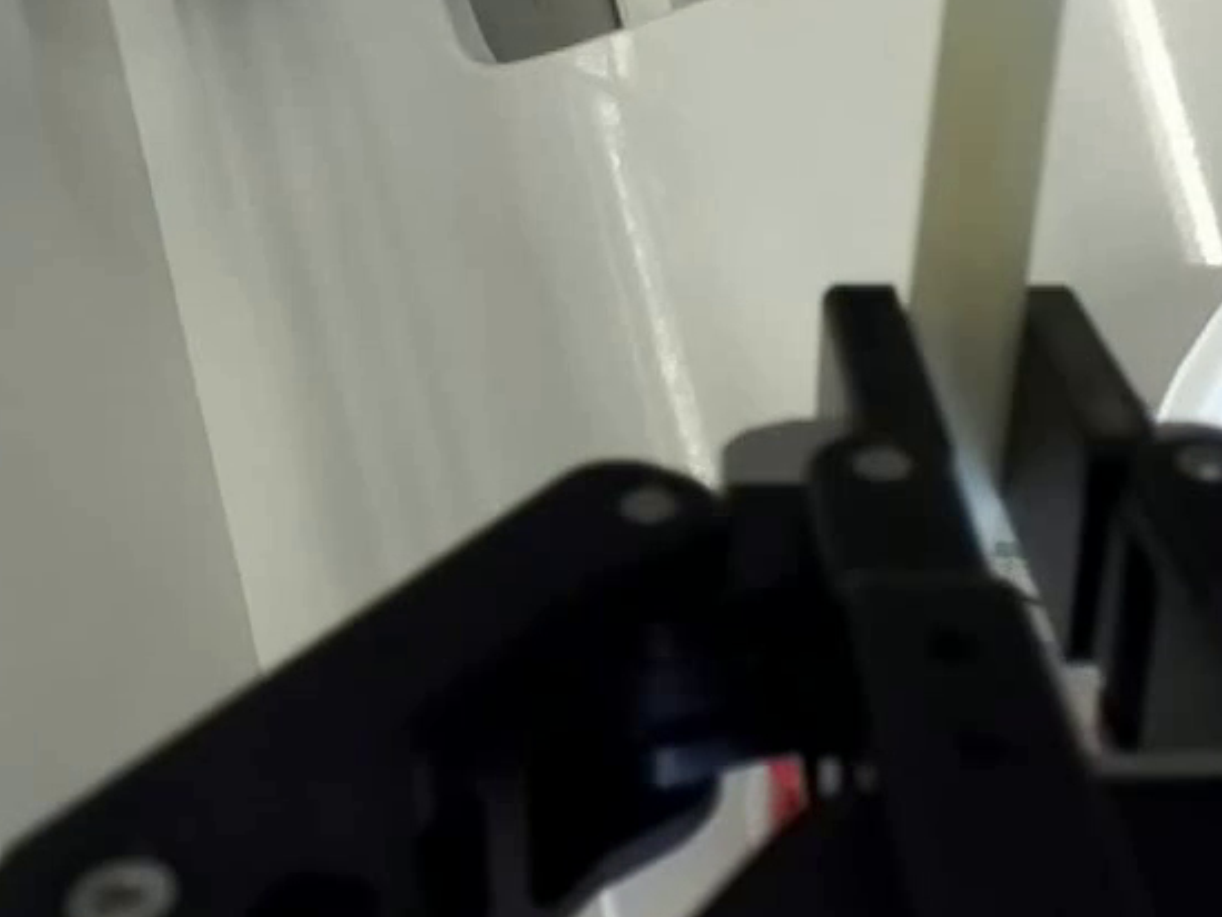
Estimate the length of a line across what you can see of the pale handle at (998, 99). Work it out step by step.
Actual span ~ 1.1 cm
Opposite edges: (928, 90), (1052, 106)
Apparent span = sqrt((1052 - 928)**2 + (106 - 90)**2) = 125 px
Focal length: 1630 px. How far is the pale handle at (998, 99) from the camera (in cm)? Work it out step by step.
Distance = focal length * actual span / apparent span = 1630 * 1.1 / 125 = 14.3 cm
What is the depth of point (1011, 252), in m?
0.157
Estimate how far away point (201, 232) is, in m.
0.426
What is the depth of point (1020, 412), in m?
0.159
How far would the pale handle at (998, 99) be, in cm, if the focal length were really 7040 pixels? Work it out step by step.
Distance = focal length * actual span / apparent span = 7040 * 1.1 / 125 = 62.0 cm
